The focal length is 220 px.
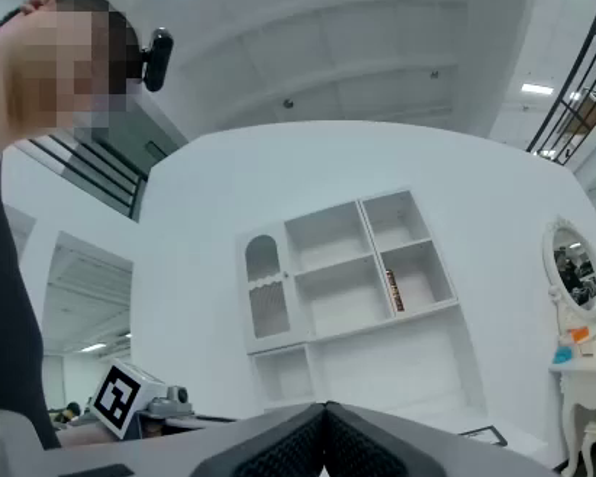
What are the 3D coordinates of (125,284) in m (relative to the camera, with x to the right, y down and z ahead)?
(-1.682, 0.354, 1.845)

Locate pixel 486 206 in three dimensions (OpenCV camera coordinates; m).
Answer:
(1.193, -0.276, 1.145)

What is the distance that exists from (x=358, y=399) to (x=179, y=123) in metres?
4.387

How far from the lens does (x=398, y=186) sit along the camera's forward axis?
1.385m

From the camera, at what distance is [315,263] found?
1.280 meters

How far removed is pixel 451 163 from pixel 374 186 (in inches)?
24.42

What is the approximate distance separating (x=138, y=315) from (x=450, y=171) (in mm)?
2614

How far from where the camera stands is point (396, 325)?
98.9cm

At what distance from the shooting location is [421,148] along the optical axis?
151.1 cm

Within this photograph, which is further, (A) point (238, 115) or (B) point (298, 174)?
(A) point (238, 115)

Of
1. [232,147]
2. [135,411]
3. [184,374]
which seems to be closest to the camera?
[135,411]

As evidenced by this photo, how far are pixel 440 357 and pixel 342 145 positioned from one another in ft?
5.339

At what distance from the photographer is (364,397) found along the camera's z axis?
850mm

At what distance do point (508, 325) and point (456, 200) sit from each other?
2.711 ft

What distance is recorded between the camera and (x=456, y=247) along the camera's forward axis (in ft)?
3.540

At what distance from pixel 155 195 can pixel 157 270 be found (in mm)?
986

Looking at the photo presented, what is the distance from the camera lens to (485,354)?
29.94 inches

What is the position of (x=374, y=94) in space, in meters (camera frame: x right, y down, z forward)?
(1.420, -2.947, 4.054)

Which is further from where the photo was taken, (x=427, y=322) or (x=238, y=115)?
(x=238, y=115)

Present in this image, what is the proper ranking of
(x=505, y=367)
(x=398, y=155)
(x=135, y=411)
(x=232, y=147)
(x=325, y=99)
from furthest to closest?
(x=325, y=99) > (x=232, y=147) > (x=398, y=155) > (x=505, y=367) > (x=135, y=411)

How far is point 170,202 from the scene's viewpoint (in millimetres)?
2075

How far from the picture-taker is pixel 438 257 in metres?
0.858

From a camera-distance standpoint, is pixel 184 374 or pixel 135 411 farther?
pixel 184 374
